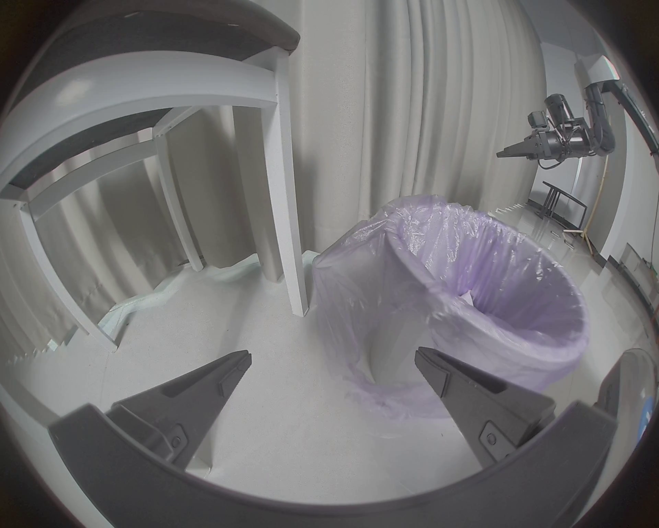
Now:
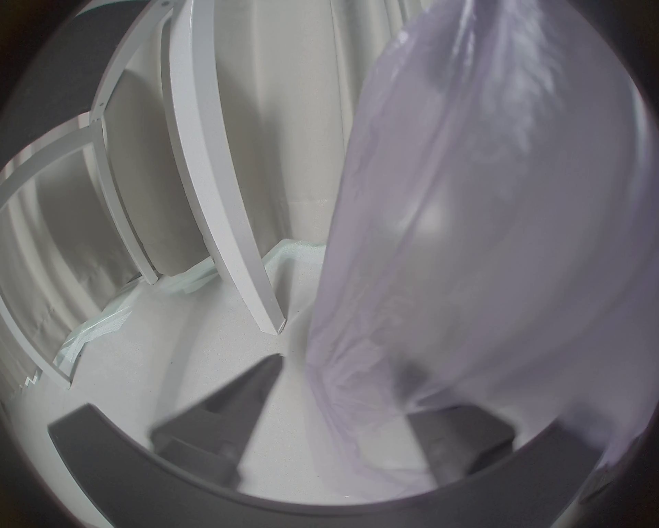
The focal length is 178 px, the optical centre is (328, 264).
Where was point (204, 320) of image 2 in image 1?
[250, 303]
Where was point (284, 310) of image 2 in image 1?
[308, 301]
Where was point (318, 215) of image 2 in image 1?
[335, 238]
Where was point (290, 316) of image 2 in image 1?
[311, 306]
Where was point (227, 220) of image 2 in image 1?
[293, 256]
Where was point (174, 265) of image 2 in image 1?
[223, 260]
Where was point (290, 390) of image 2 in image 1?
[309, 348]
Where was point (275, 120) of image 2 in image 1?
[313, 168]
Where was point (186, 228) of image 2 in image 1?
[238, 235]
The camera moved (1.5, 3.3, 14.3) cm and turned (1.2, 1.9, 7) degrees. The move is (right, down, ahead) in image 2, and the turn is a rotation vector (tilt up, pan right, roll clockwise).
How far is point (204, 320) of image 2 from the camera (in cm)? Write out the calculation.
In image 1: (250, 303)
Lens distortion: too large to triangulate
Depth by eye ≈ 23.6 cm
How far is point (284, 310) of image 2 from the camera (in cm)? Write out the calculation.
In image 1: (308, 301)
Lens distortion: small
With the camera's turn undone = (308, 301) rotated by (-1.2, -1.9, -7) degrees = (307, 308)
Shift in x = 307 - 284 = 23 px
Pixels from centre = 307 - 328 = -21 px
Depth = (focal length · move right - pixels from centre · move ahead) / shift = (178 · 1.5 - (-21) · 14.3) / 23 = (267 - (-300.3)) / 23 = 567.3 / 23 = 24.7 cm
